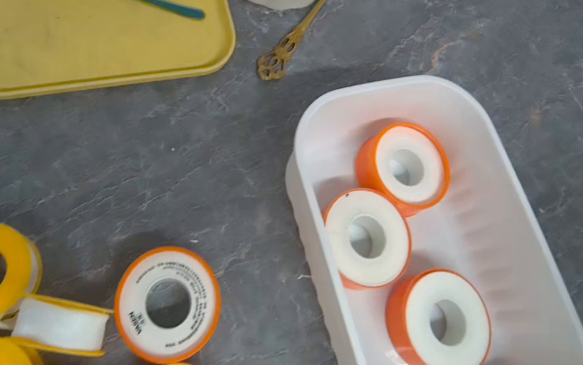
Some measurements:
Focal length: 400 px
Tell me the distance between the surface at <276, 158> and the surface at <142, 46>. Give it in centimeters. 14.6 centimetres
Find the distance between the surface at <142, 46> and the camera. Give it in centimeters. 33.0 centimetres
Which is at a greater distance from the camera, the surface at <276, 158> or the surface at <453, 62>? The surface at <453, 62>
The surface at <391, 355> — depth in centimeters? 32.1 centimetres
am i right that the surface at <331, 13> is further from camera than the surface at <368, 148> Yes
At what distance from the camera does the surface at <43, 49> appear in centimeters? 30.3 centimetres
